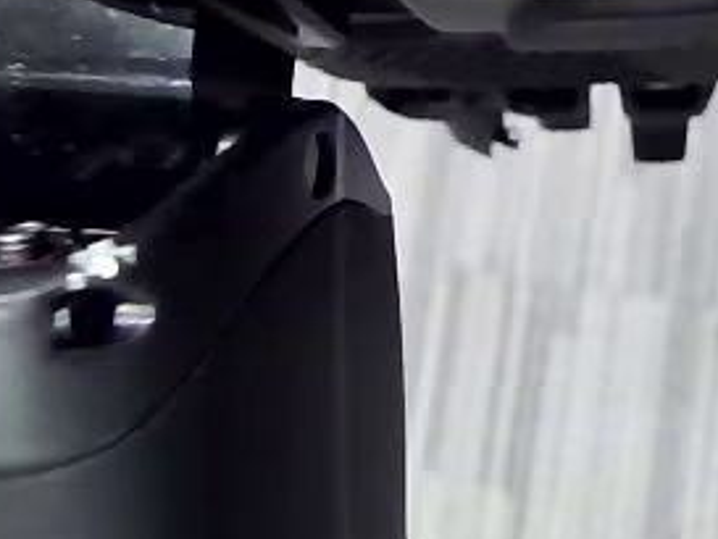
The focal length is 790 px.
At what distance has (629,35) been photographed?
0.064 metres

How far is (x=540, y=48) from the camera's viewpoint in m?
0.067

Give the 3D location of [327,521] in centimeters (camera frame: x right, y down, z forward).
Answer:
(-0.2, 2.3, 7.8)

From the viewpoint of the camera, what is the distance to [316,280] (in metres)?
0.073

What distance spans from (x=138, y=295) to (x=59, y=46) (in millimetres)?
23

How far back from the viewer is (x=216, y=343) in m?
0.062

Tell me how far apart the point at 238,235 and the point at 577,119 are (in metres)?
0.050

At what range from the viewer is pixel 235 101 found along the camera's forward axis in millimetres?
66

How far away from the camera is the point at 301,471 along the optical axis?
0.073 meters

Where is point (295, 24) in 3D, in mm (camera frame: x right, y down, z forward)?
(-5, -21, 69)

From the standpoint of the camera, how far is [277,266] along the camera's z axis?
0.068 m

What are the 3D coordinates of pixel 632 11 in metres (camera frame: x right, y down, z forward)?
(0.022, -0.021, 0.062)

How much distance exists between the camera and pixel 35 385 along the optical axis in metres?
0.054

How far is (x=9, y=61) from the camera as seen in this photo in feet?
0.218
